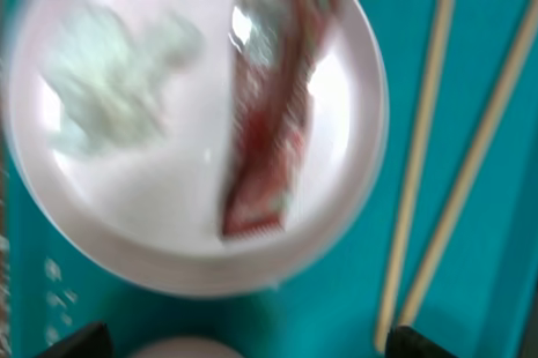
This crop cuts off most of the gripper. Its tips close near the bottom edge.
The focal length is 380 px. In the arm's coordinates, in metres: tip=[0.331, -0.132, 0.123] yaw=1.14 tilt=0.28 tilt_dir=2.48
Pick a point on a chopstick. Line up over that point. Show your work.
Chopstick: at (441, 39)
Spot straight below the gripper: (236, 236)
Error right in the picture ≈ 0.109 m
Error up in the picture ≈ 0.105 m
Picture right, in the arm's axes = (cos(yaw), sin(yaw)) = (cos(1.14), sin(1.14)) = (0.418, 0.909)
Picture up, in the arm's axes = (-sin(yaw), cos(yaw)) = (-0.909, 0.418)
Move = error right × picture right + error up × picture up = 0.109 × (0.418, 0.909) + 0.105 × (-0.909, 0.418) = (-0.050, 0.143) m
Goal = tip + move = (0.331, -0.132) + (-0.050, 0.143) = (0.281, 0.011) m
Length of the move = √((-0.050)² + 0.143²) = 0.151 m
Lined up to begin with (within 0.02 m)? 0.151 ≥ 0.02, so no
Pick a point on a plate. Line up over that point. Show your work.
Plate: at (127, 201)
Spot straight below the gripper: (236, 236)
Error right in the picture ≈ -0.059 m
Error up in the picture ≈ 0.016 m
Picture right, in the arm's axes = (cos(yaw), sin(yaw)) = (cos(1.14), sin(1.14)) = (0.418, 0.909)
Picture up, in the arm's axes = (-sin(yaw), cos(yaw)) = (-0.909, 0.418)
Move = error right × picture right + error up × picture up = -0.059 × (0.418, 0.909) + 0.016 × (-0.909, 0.418) = (-0.039, -0.047) m
Goal = tip + move = (0.331, -0.132) + (-0.039, -0.047) = (0.292, -0.179) m
Length of the move = √((-0.039)² + (-0.047)²) = 0.061 m
Lined up to begin with (within 0.02 m)? 0.061 ≥ 0.02, so no
